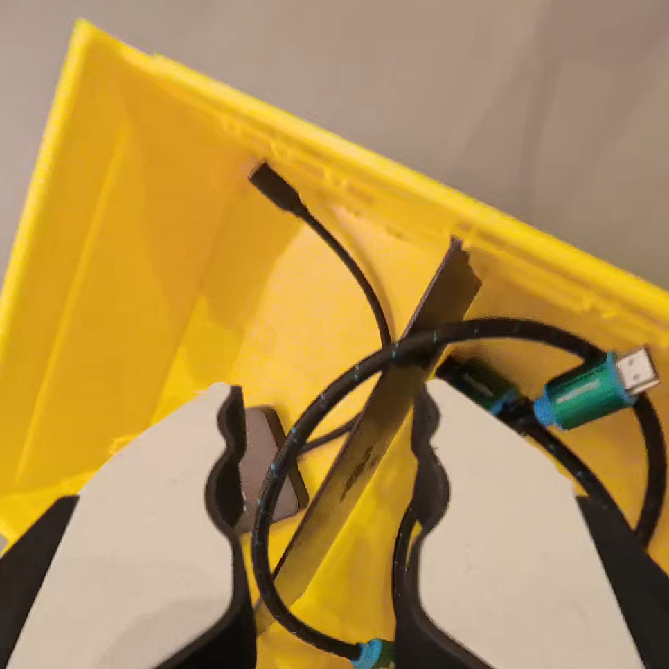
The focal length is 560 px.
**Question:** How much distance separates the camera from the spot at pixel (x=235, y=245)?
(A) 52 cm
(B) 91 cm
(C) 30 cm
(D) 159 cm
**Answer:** (C) 30 cm

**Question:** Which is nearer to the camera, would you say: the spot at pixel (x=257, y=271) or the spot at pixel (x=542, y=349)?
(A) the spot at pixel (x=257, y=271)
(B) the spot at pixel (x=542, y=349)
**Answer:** (B) the spot at pixel (x=542, y=349)

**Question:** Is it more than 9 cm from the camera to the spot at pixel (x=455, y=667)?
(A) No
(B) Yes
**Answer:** (A) No

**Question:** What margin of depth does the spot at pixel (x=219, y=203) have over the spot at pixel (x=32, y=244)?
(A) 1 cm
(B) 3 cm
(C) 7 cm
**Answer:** (C) 7 cm

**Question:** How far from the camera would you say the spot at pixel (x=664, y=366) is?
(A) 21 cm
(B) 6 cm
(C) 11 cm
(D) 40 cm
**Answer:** (A) 21 cm

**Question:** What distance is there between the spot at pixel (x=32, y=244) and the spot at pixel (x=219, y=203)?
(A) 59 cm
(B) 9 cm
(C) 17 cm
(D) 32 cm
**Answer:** (B) 9 cm

